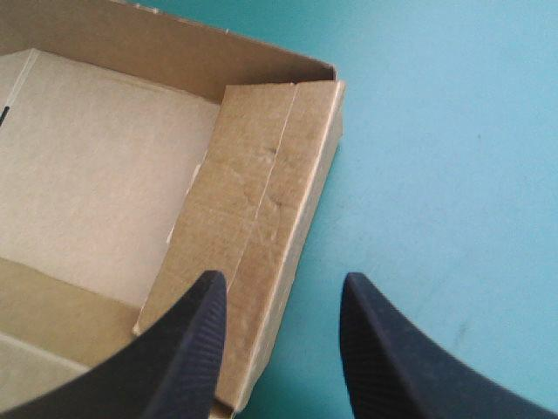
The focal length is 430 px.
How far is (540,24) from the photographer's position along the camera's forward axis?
33.9 centimetres

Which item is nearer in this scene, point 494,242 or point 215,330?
point 215,330

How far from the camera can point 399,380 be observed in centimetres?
7.1

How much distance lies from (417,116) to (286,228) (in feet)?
0.56

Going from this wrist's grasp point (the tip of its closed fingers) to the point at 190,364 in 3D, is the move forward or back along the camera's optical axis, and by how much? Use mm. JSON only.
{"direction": "back", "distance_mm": 42}

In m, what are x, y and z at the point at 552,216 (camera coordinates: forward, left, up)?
(0.310, -0.196, -0.020)

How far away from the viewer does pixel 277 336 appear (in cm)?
31.5

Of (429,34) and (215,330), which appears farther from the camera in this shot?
(429,34)

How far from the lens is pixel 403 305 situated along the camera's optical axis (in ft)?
1.02

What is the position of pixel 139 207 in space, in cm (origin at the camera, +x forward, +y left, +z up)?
(33.6, 10.8, -1.4)

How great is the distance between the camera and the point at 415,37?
34.7 cm

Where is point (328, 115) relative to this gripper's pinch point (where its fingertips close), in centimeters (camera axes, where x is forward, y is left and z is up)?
(10.7, -2.5, 7.1)

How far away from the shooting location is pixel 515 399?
0.07m

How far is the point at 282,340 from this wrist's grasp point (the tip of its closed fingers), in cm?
20.7

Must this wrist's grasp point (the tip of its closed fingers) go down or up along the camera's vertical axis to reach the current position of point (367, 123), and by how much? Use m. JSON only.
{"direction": "up", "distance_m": 0.084}

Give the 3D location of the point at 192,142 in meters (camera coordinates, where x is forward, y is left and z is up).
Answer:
(0.343, 0.068, 0.037)

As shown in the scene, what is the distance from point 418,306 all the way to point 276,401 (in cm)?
12.0

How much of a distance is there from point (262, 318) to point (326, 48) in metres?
0.23

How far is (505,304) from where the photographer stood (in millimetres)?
303

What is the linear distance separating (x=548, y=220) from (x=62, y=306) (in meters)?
0.34

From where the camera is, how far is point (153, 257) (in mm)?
328

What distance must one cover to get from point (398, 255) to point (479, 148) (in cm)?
10.1

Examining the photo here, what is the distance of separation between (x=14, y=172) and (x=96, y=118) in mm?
79

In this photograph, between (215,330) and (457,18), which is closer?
(215,330)

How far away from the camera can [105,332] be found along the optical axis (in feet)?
0.88
